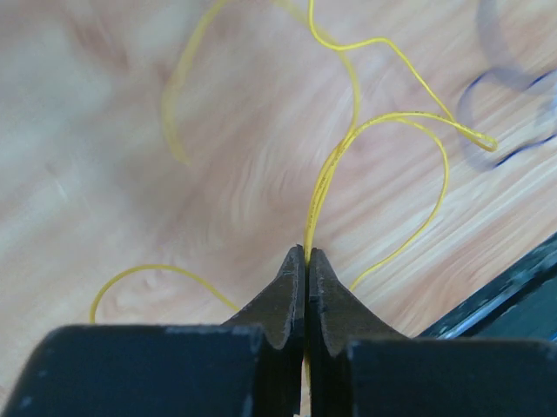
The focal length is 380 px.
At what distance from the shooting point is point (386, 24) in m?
0.210

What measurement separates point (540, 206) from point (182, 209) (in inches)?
10.41

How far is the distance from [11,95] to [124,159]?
0.056 meters

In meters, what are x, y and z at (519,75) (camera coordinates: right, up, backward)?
(0.159, 0.089, -0.236)

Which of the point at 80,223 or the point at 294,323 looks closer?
the point at 294,323

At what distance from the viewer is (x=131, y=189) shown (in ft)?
0.703

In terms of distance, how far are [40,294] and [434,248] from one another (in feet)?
0.835

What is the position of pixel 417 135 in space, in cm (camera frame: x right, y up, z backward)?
(9.0, 4.7, -23.6)

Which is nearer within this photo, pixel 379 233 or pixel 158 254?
pixel 158 254

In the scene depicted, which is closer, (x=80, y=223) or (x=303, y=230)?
(x=80, y=223)

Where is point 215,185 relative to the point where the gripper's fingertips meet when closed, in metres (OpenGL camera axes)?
(-0.048, 0.032, -0.074)

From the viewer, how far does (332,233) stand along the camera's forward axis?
24.7 cm

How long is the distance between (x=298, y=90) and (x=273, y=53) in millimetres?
24

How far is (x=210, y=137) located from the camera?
8.39 inches

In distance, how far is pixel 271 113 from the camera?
215mm

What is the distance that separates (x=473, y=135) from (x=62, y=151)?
0.247m

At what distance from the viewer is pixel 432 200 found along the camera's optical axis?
0.254 meters

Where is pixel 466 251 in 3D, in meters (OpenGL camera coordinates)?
(0.144, -0.033, -0.275)

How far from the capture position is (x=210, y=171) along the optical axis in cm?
21.9

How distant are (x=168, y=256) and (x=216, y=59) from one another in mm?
116

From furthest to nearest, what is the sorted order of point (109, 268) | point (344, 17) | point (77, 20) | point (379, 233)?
1. point (379, 233)
2. point (109, 268)
3. point (344, 17)
4. point (77, 20)

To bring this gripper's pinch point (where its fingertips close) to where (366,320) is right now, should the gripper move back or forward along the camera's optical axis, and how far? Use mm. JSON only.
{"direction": "back", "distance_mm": 69}

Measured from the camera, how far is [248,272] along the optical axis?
245 mm

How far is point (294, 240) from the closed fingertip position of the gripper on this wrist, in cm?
9.5

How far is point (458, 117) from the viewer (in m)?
0.238

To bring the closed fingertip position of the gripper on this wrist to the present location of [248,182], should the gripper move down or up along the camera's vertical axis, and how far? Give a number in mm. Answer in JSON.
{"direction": "up", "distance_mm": 34}

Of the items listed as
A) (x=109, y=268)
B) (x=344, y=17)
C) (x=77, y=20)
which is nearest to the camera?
(x=77, y=20)
